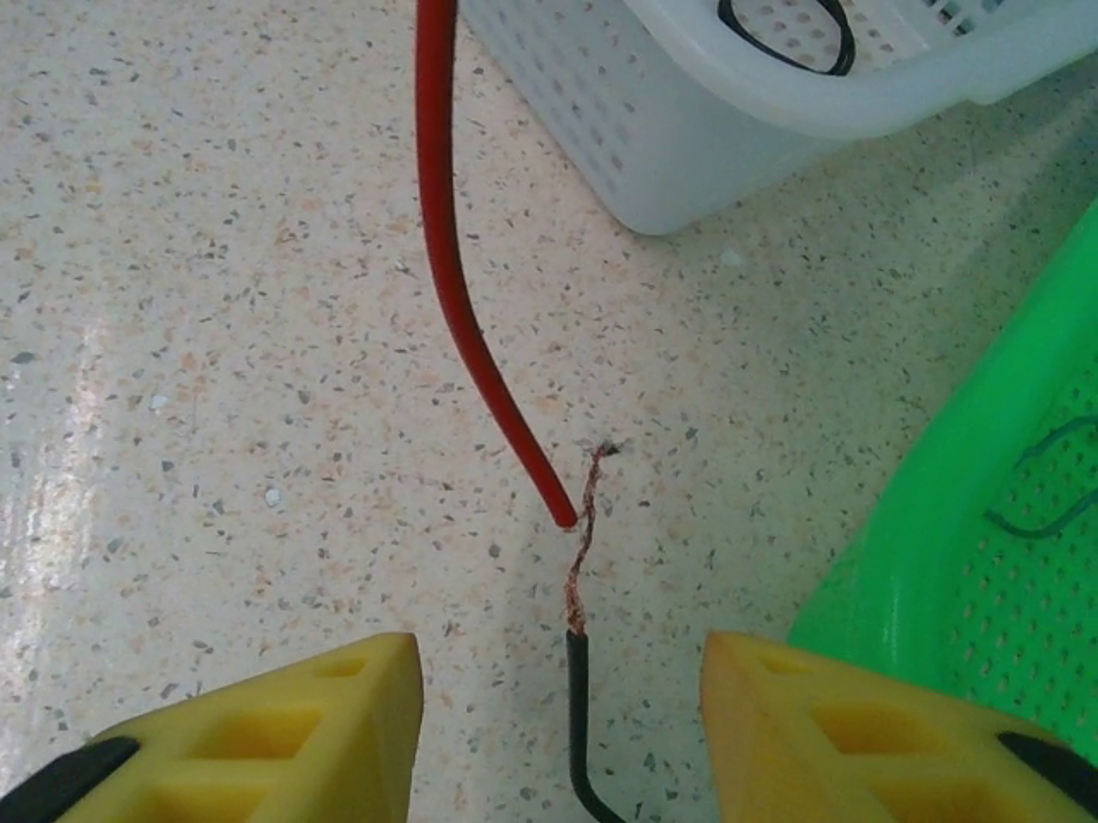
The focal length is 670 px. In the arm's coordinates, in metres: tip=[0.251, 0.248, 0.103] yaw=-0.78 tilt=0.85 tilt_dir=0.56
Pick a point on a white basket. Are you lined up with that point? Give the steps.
White basket: at (676, 119)
Where the gripper would land if lowered straight down: (470, 671)
Offset right in the picture ≈ 0.035 m
Offset up in the picture ≈ 0.126 m
Picture right, in the arm's axes = (cos(yaw), sin(yaw)) = (cos(-0.78), sin(-0.78)) = (0.711, -0.703)
Picture up, in the arm's axes = (-sin(yaw), cos(yaw)) = (0.703, 0.711)
Move = offset right × picture right + offset up × picture up = 0.035 × (0.711, -0.703) + 0.126 × (0.703, 0.711) = (0.113, 0.065) m
Goal = tip + move = (0.251, 0.248) + (0.113, 0.065) = (0.364, 0.313) m
Distance to move = √(0.113² + 0.065²) = 0.130 m
Lined up (within 0.02 m)? 0.130 ≥ 0.02, so no
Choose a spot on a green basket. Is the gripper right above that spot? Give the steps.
Green basket: at (944, 600)
Where the gripper would land if lowered straight down: (470, 671)
Offset right in the picture ≈ 0.065 m
Offset up in the picture ≈ 0.010 m
Picture right, in the arm's axes = (cos(yaw), sin(yaw)) = (cos(-0.78), sin(-0.78)) = (0.711, -0.703)
Picture up, in the arm's axes = (-sin(yaw), cos(yaw)) = (0.703, 0.711)
Move = offset right × picture right + offset up × picture up = 0.065 × (0.711, -0.703) + 0.010 × (0.703, 0.711) = (0.053, -0.039) m
Goal = tip + move = (0.251, 0.248) + (0.053, -0.039) = (0.304, 0.209) m
Distance to move = √(0.053² + (-0.039)²) = 0.066 m
Lined up (within 0.02 m)? 0.066 ≥ 0.02, so no
